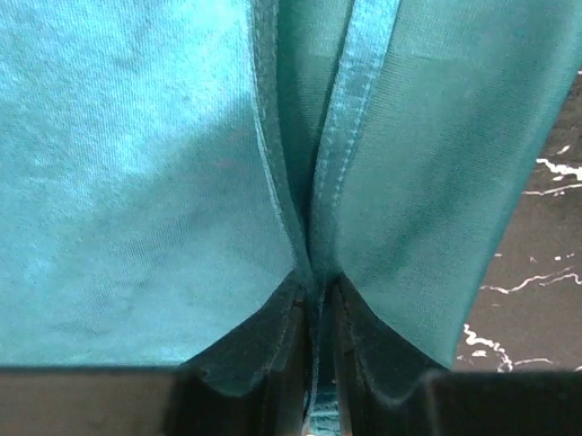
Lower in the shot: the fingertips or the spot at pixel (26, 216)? The fingertips.
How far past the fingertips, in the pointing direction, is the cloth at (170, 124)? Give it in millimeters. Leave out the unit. 9
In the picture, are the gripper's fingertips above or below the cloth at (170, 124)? Below.
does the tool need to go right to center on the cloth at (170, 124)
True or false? False.
